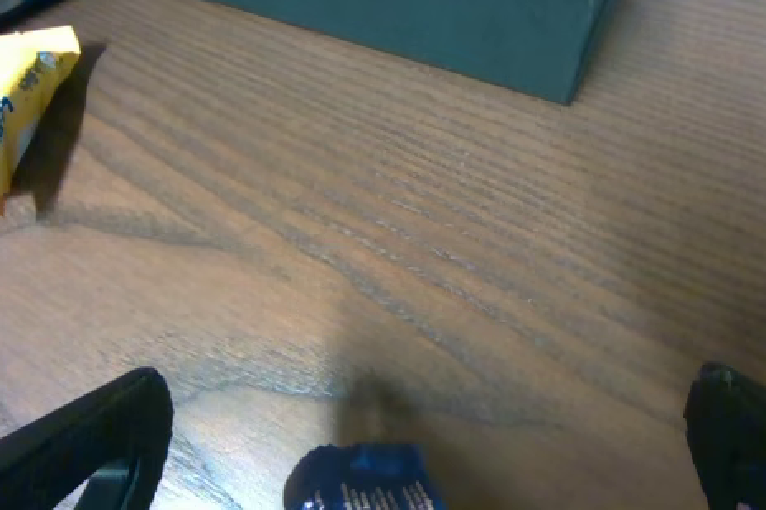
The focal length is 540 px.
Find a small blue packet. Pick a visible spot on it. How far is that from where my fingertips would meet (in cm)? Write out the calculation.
Where the fingertips would meet: pixel (423, 407), depth ~ 9.5 cm
Small blue packet: pixel (365, 476), depth ~ 11.8 cm
Ahead = object depth - fingertip depth = 11.8 - 9.5 = 2.3 cm
Right of the fingertips ~ -1.3 cm
Down from the fingertips ~ 2.4 cm
Total distance = sqrt(ahead**2 + right**2 + down**2) = sqrt(2.3**2 + (-1.3)**2 + 2.4**2) = 3.6 cm
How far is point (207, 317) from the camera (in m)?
0.159
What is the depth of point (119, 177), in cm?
18.5
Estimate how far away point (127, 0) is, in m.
0.228
